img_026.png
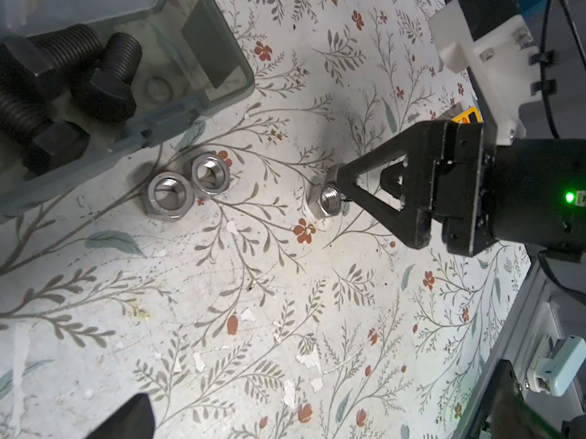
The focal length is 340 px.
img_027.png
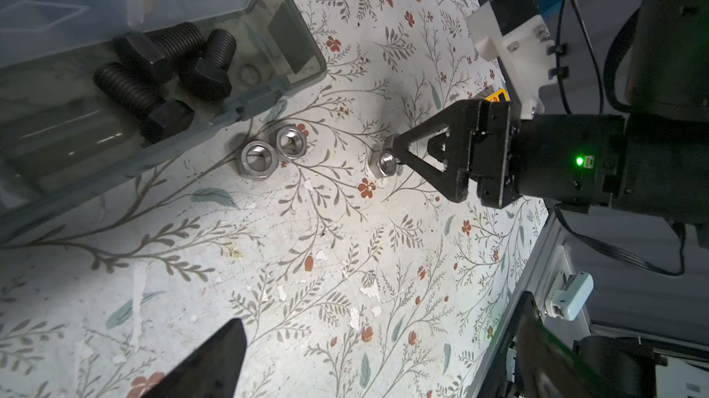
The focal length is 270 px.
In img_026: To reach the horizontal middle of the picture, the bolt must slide right.
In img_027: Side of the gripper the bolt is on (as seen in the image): left
